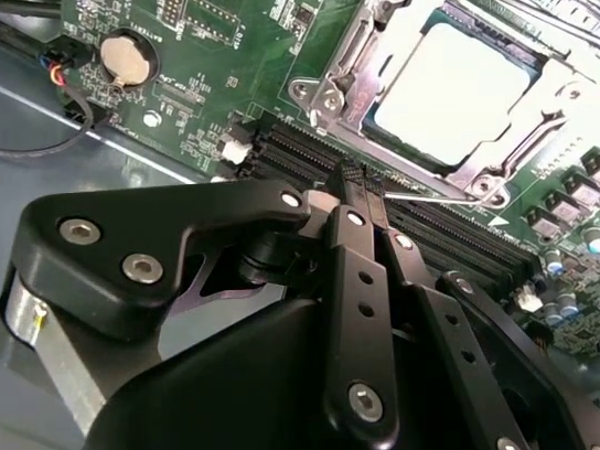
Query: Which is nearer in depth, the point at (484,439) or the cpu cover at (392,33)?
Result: point at (484,439)
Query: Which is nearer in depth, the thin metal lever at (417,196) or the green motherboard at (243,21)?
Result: green motherboard
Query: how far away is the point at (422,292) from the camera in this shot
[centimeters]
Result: 9.7
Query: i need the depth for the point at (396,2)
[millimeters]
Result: 136
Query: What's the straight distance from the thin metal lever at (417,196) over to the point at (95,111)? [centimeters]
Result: 14.5
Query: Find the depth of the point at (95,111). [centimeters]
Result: 19.3
